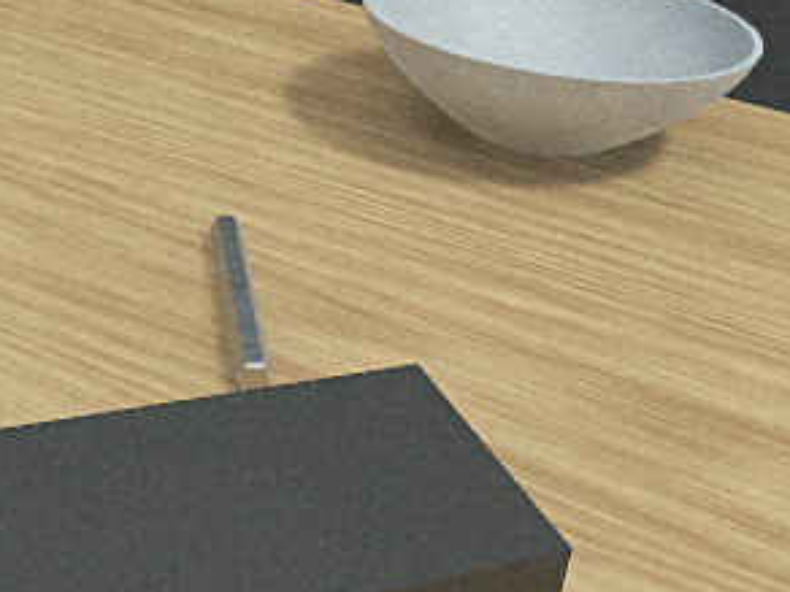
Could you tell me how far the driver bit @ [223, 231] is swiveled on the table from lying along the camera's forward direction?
15 deg.
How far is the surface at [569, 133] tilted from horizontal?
41 deg.
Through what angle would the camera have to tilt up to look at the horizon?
29 deg.
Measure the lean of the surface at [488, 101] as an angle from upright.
41 deg.
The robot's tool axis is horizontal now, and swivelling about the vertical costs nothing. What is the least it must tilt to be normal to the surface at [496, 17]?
44 deg.
